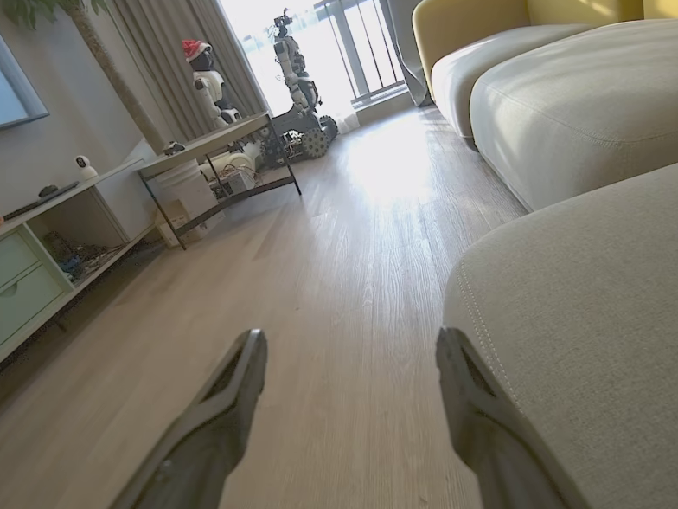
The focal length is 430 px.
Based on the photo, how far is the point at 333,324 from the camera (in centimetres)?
111.0

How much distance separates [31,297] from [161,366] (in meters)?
0.769

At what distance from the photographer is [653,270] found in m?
0.311

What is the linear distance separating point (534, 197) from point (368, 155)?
1.806 m

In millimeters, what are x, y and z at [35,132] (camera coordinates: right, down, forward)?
(-1624, -652, 2325)

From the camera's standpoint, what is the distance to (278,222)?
213.5 cm

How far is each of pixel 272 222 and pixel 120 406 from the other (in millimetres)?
1199

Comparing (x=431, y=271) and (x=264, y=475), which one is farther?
(x=431, y=271)

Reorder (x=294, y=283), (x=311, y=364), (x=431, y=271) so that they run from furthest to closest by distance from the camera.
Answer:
(x=294, y=283), (x=431, y=271), (x=311, y=364)

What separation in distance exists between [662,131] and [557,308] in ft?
1.413

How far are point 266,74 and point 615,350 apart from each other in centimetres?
392.2

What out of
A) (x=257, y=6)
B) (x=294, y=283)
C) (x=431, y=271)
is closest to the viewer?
(x=431, y=271)

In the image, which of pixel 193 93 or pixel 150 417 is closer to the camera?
pixel 150 417

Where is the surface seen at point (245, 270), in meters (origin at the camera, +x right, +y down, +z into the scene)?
(-0.377, 0.068, 1.735)

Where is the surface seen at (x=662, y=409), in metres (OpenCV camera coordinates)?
(0.174, 0.083, 0.223)

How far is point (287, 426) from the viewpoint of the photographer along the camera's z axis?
84.4 cm

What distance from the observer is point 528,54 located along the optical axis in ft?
4.527

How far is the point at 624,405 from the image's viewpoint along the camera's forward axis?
0.775 ft

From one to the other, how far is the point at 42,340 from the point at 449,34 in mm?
2758

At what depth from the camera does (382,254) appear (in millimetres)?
1358

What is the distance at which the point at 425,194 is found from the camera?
167.2cm

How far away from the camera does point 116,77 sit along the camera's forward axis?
2738 mm

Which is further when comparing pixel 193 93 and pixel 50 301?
pixel 193 93
